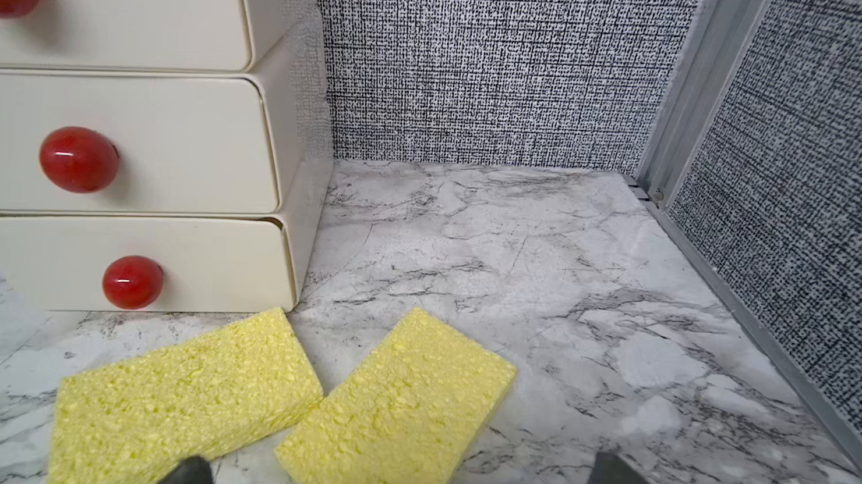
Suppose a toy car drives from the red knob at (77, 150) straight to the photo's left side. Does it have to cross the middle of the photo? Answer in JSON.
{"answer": "no"}
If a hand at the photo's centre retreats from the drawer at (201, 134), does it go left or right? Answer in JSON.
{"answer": "right"}
